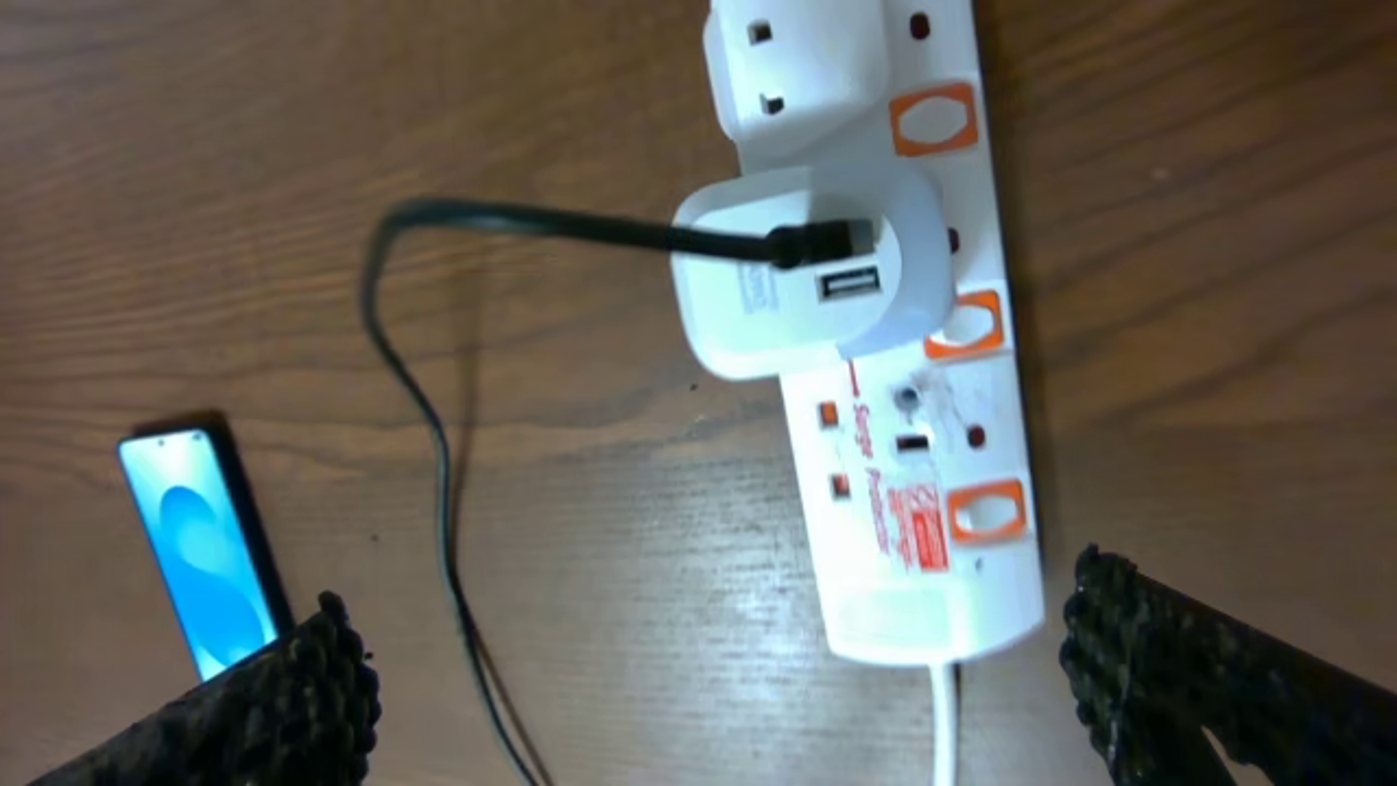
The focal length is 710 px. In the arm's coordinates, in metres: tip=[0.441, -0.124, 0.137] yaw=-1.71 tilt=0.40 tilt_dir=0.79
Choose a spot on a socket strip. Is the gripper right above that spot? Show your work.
Socket strip: at (909, 444)
Where the gripper would land: (829, 433)
Error right in the image ≈ 0.023 m
Error up in the image ≈ -0.001 m
Image right, in the arm's axes = (cos(yaw), sin(yaw)) = (cos(-1.71), sin(-1.71)) = (-0.139, -0.990)
Image up, in the arm's axes = (-sin(yaw), cos(yaw)) = (0.990, -0.139)
Move = error right * image right + error up * image up = 0.023 * (-0.139, -0.990) + (-0.001) * (0.990, -0.139) = (-0.004, -0.023) m
Goal = tip + move = (0.441, -0.124) + (-0.004, -0.023) = (0.437, -0.147) m
Length of the move = sqrt((-0.004)^2 + (-0.023)^2) = 0.023 m
Lined up (within 0.02 m)? 0.023 >= 0.02, so no
